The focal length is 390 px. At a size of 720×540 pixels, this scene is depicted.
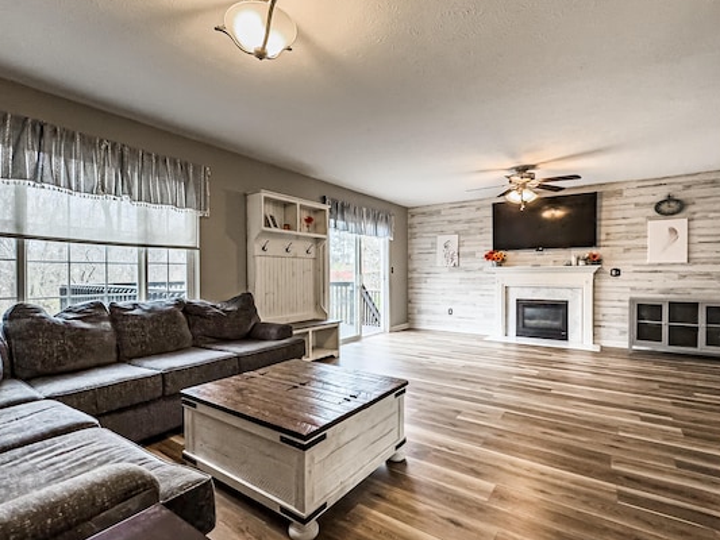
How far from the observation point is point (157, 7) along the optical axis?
1.81 meters

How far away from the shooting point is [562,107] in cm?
306

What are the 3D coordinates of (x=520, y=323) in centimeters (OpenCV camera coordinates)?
(259, 86, 639)

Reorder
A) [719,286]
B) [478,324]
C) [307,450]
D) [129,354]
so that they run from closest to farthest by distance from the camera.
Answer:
1. [307,450]
2. [129,354]
3. [719,286]
4. [478,324]

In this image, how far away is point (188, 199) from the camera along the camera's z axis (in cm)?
363

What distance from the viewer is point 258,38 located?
1.70m

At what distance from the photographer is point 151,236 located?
3.48 m

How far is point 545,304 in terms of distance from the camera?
6.19 meters

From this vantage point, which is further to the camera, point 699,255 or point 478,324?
point 478,324

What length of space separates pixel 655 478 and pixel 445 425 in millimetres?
1206

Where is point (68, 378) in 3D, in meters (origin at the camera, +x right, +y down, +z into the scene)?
(-1.81, 0.67, 2.34)

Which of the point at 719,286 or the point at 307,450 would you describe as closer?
the point at 307,450

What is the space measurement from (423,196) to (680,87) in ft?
13.2

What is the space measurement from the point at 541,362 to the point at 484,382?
4.31 ft

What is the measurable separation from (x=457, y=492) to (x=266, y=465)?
99cm

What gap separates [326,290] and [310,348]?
92 centimetres

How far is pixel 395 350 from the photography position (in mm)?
5534

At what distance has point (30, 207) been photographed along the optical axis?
8.94 feet

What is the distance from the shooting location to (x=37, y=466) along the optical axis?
1.35 metres

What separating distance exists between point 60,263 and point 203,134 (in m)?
1.64

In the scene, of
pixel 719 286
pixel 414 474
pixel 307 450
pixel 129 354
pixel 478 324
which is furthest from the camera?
pixel 478 324

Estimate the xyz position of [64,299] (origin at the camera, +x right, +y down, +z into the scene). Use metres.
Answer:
(-2.34, 0.23, 2.97)

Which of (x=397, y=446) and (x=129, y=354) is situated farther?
(x=129, y=354)
